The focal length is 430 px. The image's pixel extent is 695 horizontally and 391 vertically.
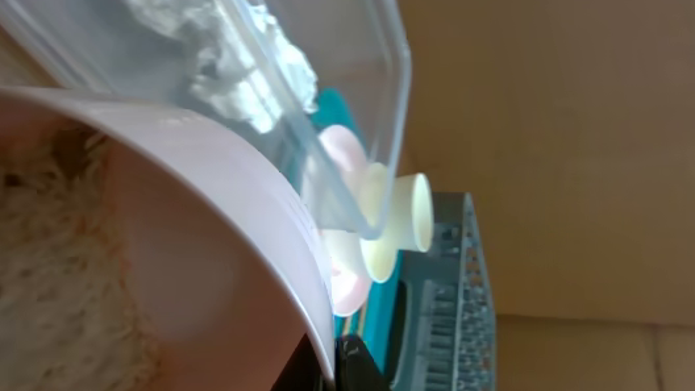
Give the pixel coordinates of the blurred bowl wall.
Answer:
(175, 227)

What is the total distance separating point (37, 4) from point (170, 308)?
0.15m

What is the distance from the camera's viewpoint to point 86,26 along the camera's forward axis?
0.649 feet

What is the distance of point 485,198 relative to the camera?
826 millimetres

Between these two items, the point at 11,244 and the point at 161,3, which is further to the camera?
the point at 161,3

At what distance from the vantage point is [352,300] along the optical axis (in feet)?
1.39

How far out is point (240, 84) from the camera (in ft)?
0.81

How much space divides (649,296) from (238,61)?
1.08 meters

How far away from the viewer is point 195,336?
0.14 metres

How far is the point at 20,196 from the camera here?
11.4 cm

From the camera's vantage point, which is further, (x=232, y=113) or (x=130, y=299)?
(x=232, y=113)

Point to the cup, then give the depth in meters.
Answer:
(411, 212), 0.387 meters

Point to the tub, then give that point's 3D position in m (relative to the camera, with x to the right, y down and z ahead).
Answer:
(307, 41), at (-0.035, -0.132, 0.367)

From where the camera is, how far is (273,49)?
303mm

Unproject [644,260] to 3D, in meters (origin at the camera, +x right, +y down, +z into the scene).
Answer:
(0.599, 0.131, 0.876)

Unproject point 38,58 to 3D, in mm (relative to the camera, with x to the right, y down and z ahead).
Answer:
(-133, -59, 178)

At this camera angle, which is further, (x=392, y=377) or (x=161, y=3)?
(x=392, y=377)

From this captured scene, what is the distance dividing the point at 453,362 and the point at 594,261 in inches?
22.06

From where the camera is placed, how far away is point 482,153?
2.417 ft

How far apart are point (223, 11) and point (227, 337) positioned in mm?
178
